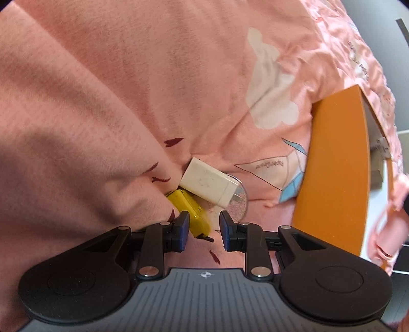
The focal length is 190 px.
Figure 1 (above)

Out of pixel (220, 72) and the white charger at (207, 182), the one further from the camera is the white charger at (207, 182).
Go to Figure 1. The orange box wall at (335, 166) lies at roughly 21.7 cm from the camera.
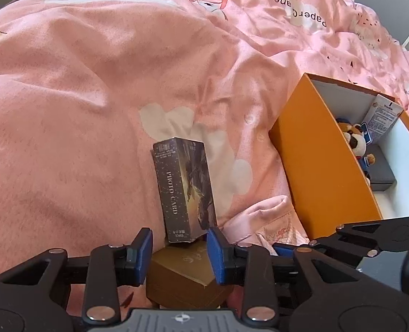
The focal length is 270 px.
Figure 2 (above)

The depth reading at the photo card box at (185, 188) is 22.6 cm.
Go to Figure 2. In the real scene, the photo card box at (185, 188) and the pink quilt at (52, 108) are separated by 12.3 cm, point to point.
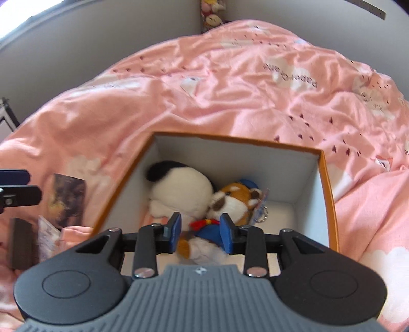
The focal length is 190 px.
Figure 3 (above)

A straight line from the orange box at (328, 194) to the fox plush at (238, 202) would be 10.6 cm long.
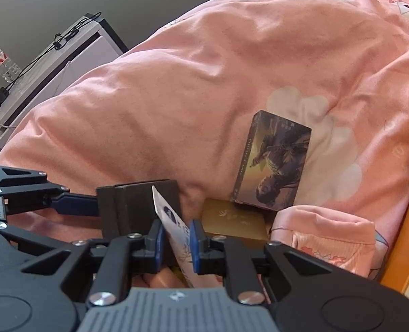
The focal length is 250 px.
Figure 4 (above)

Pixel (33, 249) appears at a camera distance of 10.8 cm.
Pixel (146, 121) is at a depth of 23.8 cm.
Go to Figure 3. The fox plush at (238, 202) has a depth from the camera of 22.4 cm.
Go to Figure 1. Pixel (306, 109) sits 26.3 cm from the camera.
